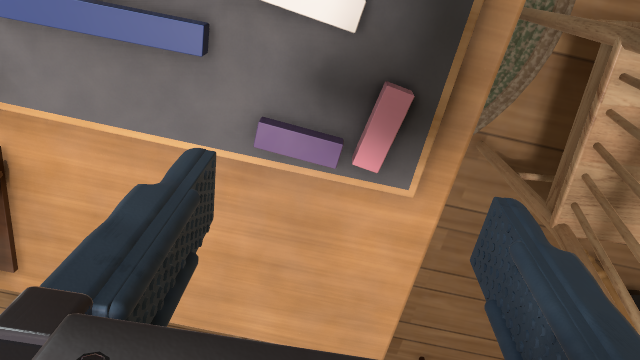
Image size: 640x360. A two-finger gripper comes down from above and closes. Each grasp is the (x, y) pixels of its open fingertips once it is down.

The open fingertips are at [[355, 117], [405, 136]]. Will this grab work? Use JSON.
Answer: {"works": true}

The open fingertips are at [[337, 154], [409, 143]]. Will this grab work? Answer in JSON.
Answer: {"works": false, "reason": "blocked"}

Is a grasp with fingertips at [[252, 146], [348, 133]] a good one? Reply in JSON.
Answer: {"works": true}

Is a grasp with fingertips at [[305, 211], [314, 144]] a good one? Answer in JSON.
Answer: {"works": false, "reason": "finger_hits_object"}

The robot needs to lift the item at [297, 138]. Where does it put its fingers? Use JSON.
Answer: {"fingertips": [[293, 164], [305, 116]]}

